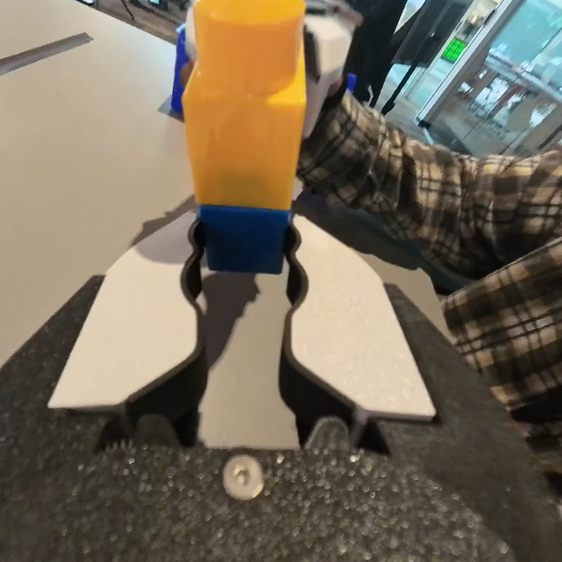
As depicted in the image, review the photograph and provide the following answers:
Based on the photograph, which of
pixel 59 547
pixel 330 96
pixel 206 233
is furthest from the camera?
pixel 330 96

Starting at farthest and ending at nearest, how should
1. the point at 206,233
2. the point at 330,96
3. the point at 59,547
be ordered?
the point at 330,96 → the point at 206,233 → the point at 59,547

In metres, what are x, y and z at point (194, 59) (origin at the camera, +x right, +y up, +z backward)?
(-0.041, 0.104, -0.144)

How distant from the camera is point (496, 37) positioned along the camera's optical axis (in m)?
3.332

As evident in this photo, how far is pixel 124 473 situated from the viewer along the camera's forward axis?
0.167 feet

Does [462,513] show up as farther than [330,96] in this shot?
No

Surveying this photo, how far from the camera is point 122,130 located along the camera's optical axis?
37.5 centimetres

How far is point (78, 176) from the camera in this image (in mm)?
303

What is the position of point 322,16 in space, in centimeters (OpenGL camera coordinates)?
(2.6, 17.1, -20.3)

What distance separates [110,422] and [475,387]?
0.229 feet

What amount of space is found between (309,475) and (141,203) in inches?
12.53

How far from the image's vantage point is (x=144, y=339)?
74mm

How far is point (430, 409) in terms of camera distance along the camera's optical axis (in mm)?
69

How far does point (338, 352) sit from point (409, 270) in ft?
1.304

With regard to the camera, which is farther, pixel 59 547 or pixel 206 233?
pixel 206 233

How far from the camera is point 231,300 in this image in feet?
0.962

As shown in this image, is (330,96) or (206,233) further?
(330,96)

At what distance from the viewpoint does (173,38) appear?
2716mm

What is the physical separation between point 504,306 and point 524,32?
4107mm

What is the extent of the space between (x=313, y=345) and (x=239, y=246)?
60 millimetres

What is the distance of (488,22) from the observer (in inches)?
130.93

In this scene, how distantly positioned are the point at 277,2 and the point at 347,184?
0.333m

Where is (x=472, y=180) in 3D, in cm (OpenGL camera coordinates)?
(22.5, 12.4, -41.9)
